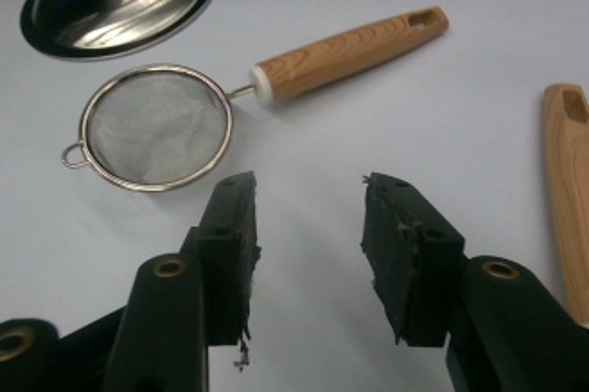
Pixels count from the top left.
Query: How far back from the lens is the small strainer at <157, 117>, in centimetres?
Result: 20.6 centimetres.
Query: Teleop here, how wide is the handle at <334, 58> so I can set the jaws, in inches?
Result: 0.8 inches.
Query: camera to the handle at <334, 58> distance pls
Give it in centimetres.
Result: 19.9 centimetres.
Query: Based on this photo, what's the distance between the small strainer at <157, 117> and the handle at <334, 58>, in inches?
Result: 3.8 inches.
